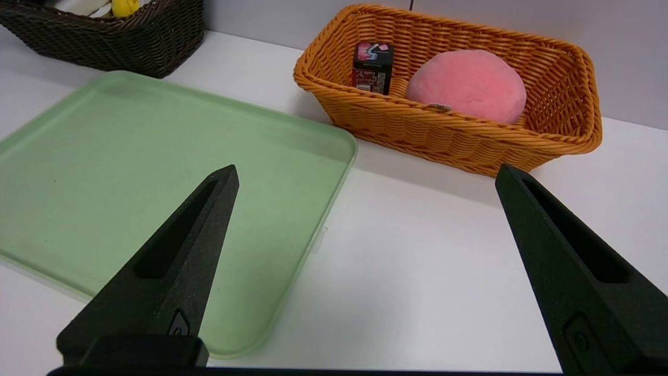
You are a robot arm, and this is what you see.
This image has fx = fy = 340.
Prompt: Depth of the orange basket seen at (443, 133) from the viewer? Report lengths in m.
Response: 0.329 m

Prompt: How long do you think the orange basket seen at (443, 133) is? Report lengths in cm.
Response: 28.9 cm

